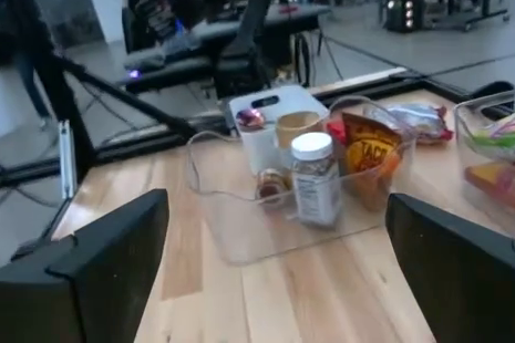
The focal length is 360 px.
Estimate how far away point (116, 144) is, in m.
0.80
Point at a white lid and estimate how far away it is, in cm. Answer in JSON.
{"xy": [310, 145], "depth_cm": 39.7}
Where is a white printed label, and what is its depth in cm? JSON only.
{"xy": [318, 188], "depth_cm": 38.0}
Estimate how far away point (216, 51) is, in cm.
126.3
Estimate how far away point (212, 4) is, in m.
0.49
